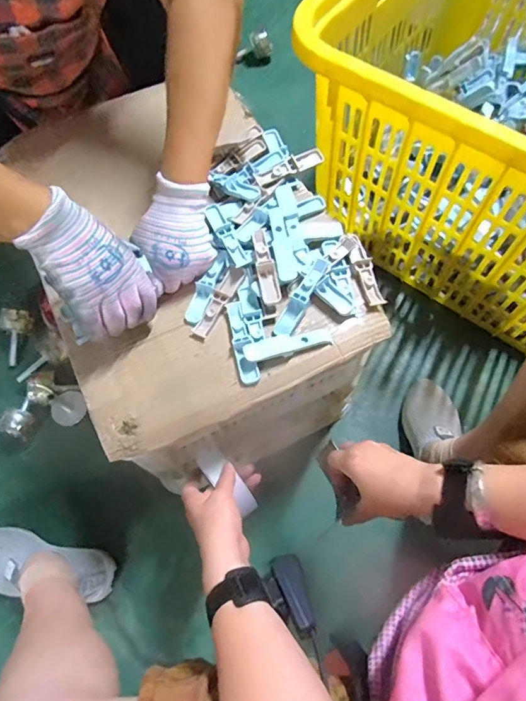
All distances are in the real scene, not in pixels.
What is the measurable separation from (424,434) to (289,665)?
441 mm

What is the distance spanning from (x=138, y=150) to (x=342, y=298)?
15.45 inches

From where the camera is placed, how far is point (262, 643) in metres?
0.35

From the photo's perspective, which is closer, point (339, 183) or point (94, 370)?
point (94, 370)

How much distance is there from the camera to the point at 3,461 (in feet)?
2.56

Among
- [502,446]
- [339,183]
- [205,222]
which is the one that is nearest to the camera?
[502,446]

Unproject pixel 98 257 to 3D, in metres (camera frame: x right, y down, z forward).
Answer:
(-0.156, -0.088, 0.420)

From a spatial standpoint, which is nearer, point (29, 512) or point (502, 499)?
point (502, 499)

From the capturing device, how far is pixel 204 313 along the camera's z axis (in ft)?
1.68

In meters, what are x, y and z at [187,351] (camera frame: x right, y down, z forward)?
(-0.086, 0.001, 0.497)

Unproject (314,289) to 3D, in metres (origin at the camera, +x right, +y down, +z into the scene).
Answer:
(0.058, -0.070, 0.507)

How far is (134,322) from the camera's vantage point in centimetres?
47.8

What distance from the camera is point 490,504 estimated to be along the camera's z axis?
1.167ft

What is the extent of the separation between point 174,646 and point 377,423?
480mm

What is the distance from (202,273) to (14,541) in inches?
20.50

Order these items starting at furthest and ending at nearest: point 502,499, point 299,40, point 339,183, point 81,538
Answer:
point 339,183 → point 81,538 → point 299,40 → point 502,499

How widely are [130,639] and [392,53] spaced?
44.96 inches

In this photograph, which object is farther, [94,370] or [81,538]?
[81,538]

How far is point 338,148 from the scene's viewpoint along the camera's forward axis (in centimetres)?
72.0

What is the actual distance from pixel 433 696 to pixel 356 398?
1.676 ft

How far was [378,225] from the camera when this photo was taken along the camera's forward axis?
2.639 feet

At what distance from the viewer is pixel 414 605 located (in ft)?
1.35

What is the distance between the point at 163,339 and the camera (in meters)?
0.51
